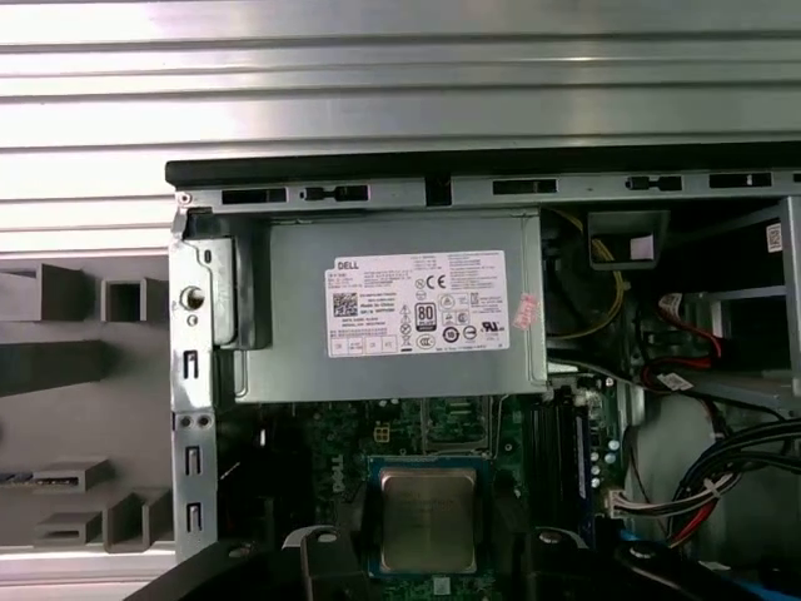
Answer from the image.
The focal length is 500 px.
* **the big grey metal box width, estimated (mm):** 78
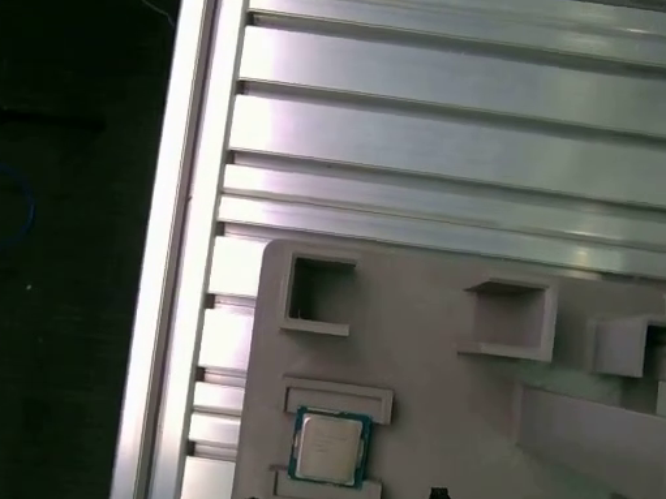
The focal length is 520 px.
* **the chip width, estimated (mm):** 37
